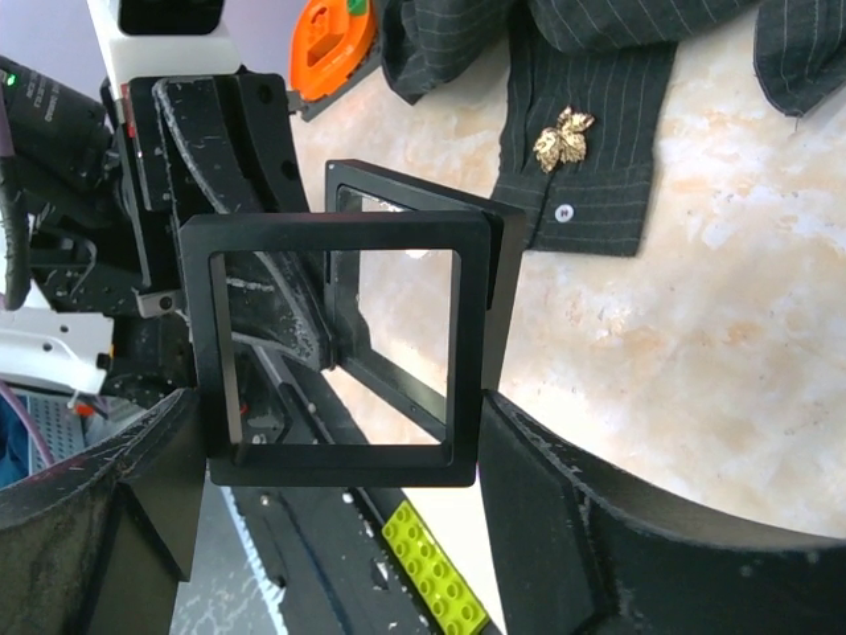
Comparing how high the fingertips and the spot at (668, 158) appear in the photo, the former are lower.
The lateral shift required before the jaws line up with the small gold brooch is 5 in right.
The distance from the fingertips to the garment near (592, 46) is 11 in.
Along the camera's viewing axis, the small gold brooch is 15 in out.
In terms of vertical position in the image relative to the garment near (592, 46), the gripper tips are further down.
